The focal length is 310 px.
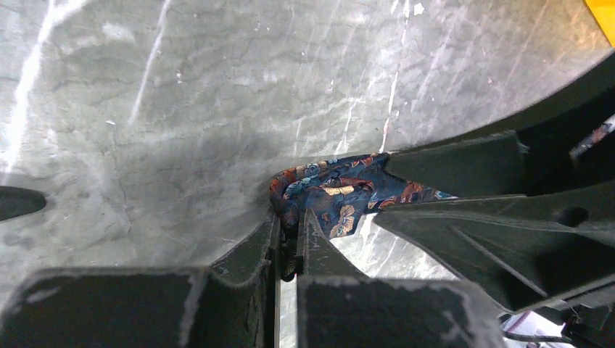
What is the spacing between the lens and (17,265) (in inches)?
4.28

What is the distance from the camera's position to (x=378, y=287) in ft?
0.108

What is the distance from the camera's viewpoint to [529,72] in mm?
288

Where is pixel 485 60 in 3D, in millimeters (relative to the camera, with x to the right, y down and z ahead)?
(138, -89, 239)

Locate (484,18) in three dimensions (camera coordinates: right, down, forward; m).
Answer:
(0.127, -0.112, 0.221)

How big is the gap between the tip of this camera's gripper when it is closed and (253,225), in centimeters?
2.6

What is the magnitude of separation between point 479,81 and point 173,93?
0.746 feet

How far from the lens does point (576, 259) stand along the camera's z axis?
12.7 cm

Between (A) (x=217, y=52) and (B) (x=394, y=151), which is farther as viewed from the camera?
(B) (x=394, y=151)

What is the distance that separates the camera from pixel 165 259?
0.459 feet

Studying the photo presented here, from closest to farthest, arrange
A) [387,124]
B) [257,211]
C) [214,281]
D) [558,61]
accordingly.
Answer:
[214,281] < [257,211] < [387,124] < [558,61]

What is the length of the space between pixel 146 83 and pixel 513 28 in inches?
10.84

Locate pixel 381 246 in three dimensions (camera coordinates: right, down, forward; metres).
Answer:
(0.056, 0.053, 0.236)

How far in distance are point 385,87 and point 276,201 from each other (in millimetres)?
98

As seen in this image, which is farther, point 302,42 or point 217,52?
point 302,42

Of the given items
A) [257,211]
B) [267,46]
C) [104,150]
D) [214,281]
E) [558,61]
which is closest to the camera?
[214,281]

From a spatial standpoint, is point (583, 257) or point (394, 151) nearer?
point (583, 257)

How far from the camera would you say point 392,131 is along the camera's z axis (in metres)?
0.202

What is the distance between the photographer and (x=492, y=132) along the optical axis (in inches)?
6.19

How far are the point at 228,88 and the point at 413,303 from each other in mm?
120

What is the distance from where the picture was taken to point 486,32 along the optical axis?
8.99 inches

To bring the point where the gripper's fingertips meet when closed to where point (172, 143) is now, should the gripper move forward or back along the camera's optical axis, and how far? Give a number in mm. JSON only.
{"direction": "back", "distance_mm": 23}

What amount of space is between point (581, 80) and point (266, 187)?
6.18 inches

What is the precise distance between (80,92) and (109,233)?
0.054 m

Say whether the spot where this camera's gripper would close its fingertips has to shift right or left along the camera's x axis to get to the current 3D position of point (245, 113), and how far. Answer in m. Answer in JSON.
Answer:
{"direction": "left", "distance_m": 0.021}

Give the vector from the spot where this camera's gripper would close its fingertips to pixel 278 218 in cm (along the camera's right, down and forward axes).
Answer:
(-0.5, -0.1, -2.5)

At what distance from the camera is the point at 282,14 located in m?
0.136
